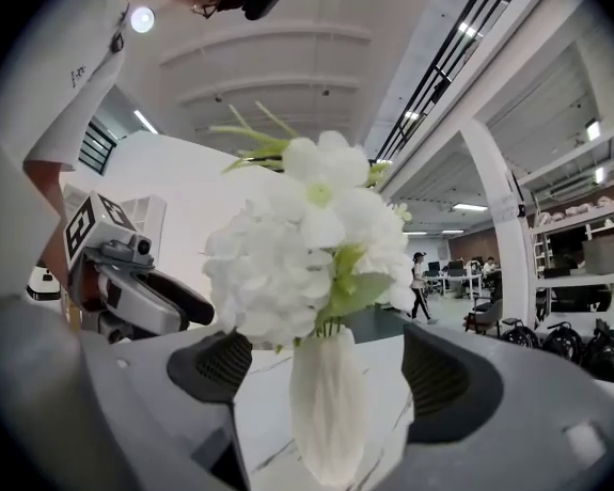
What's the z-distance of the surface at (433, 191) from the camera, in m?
around 2.897 m
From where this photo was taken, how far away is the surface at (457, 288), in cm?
around 407.5 cm
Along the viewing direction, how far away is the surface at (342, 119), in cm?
around 480.8 cm
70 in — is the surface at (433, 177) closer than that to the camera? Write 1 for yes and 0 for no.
0
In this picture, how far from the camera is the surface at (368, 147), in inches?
around 240.1 in
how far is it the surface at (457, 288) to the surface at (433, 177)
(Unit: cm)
around 424.7 cm
